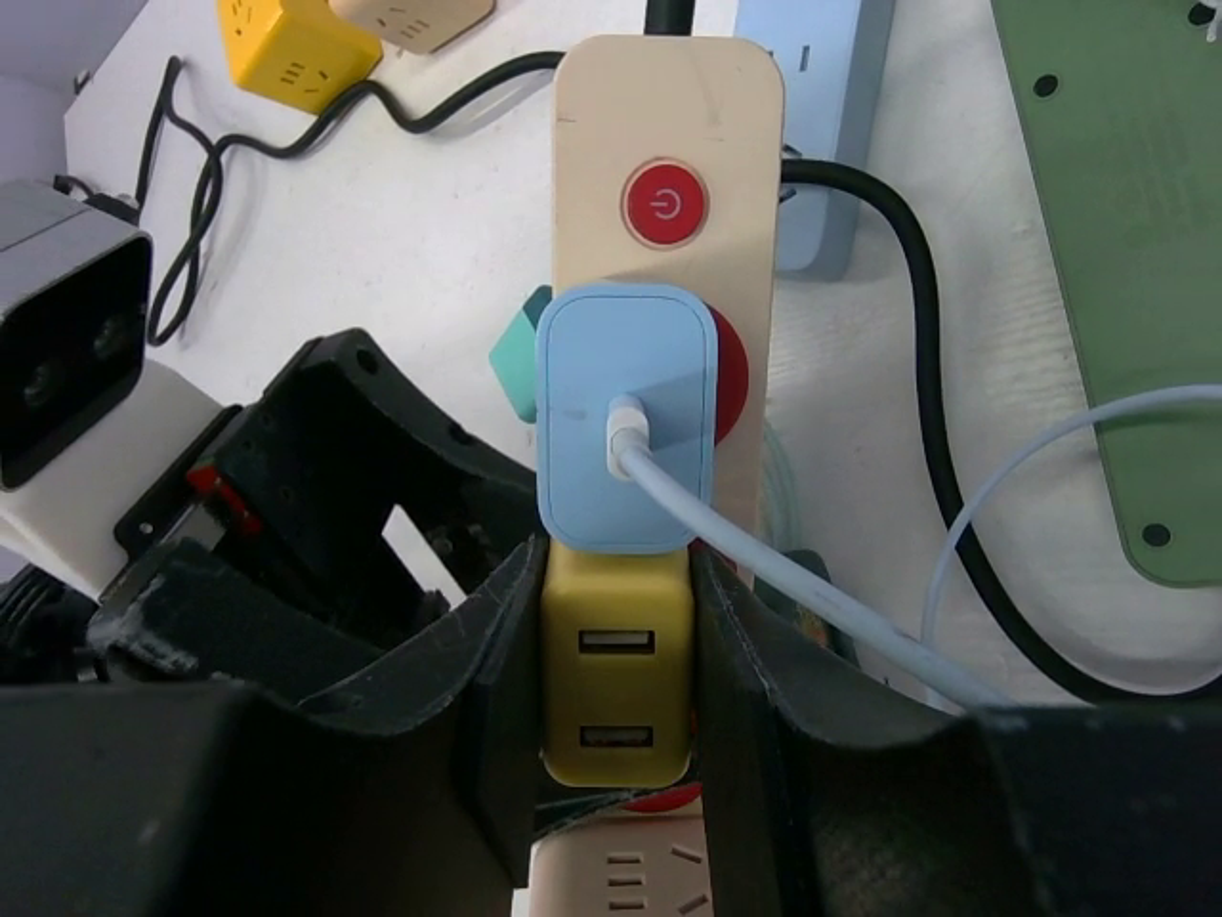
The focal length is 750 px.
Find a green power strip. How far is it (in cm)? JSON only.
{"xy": [1114, 77], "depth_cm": 18.1}
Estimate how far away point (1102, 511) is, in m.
0.206
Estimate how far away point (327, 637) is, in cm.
14.9
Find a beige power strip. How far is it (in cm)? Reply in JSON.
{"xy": [669, 123], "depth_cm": 13.1}
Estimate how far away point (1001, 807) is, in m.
0.035
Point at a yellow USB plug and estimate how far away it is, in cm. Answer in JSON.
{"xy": [617, 616], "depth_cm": 12.4}
